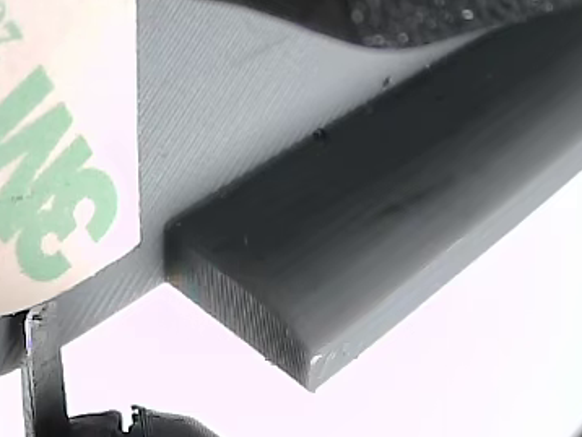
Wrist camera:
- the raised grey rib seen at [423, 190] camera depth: 13 cm
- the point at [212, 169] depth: 12 cm
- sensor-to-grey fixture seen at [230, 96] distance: 11 cm
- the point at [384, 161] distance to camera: 13 cm
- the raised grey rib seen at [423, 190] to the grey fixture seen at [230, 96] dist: 3 cm
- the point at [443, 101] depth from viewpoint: 14 cm
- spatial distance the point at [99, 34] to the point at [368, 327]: 4 cm
